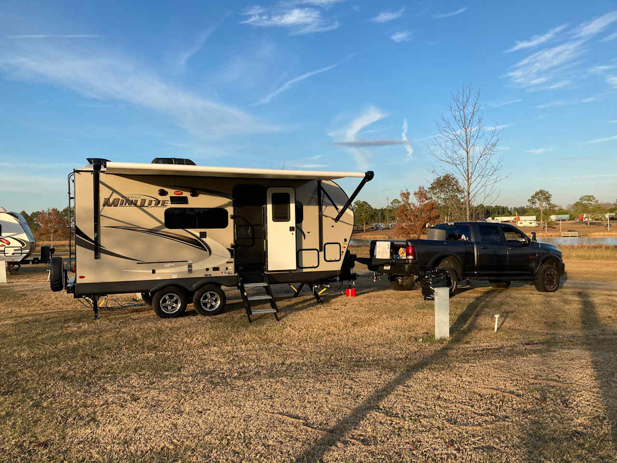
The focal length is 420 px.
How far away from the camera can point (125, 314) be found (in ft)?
30.0

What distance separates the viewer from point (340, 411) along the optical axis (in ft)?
13.8

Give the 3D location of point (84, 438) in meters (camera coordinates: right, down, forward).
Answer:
(-1.95, 1.80, 3.69)

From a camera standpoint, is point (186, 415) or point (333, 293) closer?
point (186, 415)

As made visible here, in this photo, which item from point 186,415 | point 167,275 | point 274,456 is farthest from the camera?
point 167,275

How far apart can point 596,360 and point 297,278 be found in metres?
5.66

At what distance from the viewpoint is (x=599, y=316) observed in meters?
8.43

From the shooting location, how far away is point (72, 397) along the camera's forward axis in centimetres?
462

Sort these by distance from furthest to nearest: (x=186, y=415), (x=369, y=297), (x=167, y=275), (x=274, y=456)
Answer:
(x=369, y=297), (x=167, y=275), (x=186, y=415), (x=274, y=456)

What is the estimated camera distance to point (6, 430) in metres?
3.82

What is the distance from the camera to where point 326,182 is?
9750mm

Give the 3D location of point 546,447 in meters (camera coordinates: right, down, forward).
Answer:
(1.93, 1.75, 3.46)

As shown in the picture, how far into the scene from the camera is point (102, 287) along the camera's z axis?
26.6ft

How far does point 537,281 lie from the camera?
11.4m

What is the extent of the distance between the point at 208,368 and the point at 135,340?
2.03m

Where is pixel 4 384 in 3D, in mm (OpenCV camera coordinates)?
(-3563, 1794, 4980)

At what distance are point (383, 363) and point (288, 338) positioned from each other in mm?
1954

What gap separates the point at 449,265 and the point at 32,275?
16.1 meters

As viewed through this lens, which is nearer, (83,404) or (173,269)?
(83,404)

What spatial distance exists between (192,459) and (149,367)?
8.60ft

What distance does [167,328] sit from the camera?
776 cm

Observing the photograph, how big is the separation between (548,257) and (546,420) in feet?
28.4
